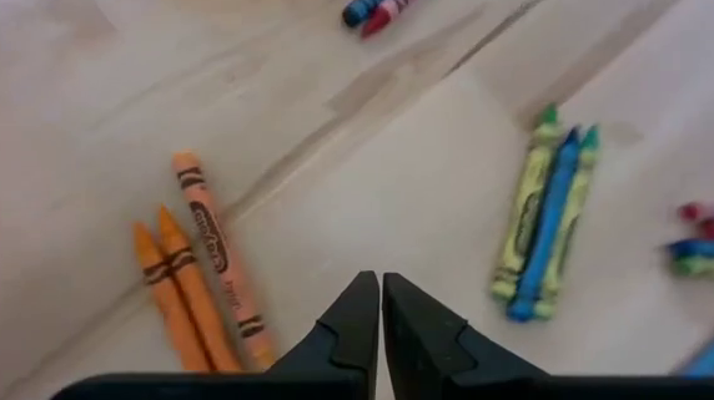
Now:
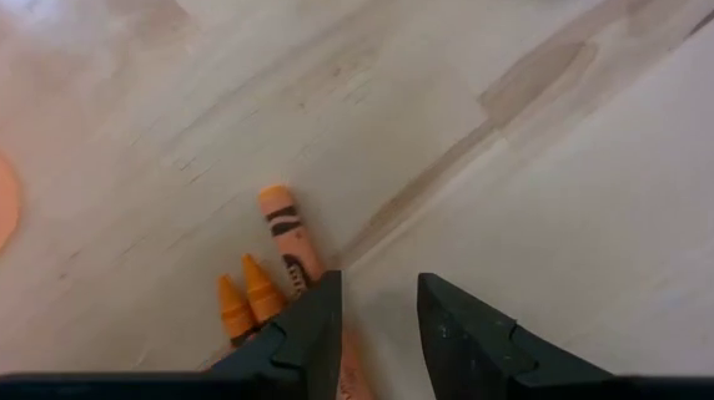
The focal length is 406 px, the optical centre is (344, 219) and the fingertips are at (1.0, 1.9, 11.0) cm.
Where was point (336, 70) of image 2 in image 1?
[232, 78]
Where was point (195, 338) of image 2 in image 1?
[111, 275]
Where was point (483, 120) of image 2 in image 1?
[331, 117]
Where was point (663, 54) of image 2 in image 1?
[433, 84]
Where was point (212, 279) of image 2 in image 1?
[127, 225]
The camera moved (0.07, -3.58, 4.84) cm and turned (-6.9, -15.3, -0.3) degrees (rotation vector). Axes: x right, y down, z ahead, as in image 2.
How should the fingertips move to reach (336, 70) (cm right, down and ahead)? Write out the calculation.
In image 1: (232, 78)
Lens distortion: small
Corrected for the turn = (232, 78) rotated by (6.9, 15.3, 0.3) degrees = (341, 27)
Disparity in y = 27 - 70 = -43 px
Pixels from centre = 27 - 219 = -192 px
Depth = (focal length * move down - pixels from centre * move ahead) / disparity = (406 * (-3.58) - (-192) * 4.84) / (-43) = (-1453.48 - (-929.28)) / (-43) = -524.2 / (-43) = 12.2 cm
Right of the camera = (x - centre x) * depth / focal length = (336 - 344) * 12.2 / 406 = -0.2 cm
Down from the camera = (y - centre y) * depth / focal length = (70 - 219) * 12.2 / 406 = -4.5 cm
Offset = (right, down, depth) - fingertips = (-0.2, -4.5, 12.2) - (1.0, 1.9, 11.0) = (-1.2, -6.4, 1.2) cm
Between the fingers? no
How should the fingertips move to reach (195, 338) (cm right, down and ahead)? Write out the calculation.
In image 1: (111, 275)
Lens distortion: small
Corrected for the turn = (111, 275) rotated by (6.9, 15.3, 0.3) degrees = (240, 221)
Disparity in y = 221 - 338 = -117 px
Pixels from centre = 221 - 219 = 2 px
Depth = (focal length * move down - pixels from centre * move ahead) / disparity = (406 * (-3.58) - 2 * 4.84) / (-117) = (-1453.48 - 9.68) / (-117) = -1463.16 / (-117) = 12.5 cm
Right of the camera = (x - centre x) * depth / focal length = (195 - 344) * 12.5 / 406 = -4.6 cm
Down from the camera = (y - centre y) * depth / focal length = (338 - 219) * 12.5 / 406 = 3.7 cm
Offset = (right, down, depth) - fingertips = (-4.6, 3.7, 12.5) - (1.0, 1.9, 11.0) = (-5.6, 1.8, 1.5) cm
Between the fingers? no
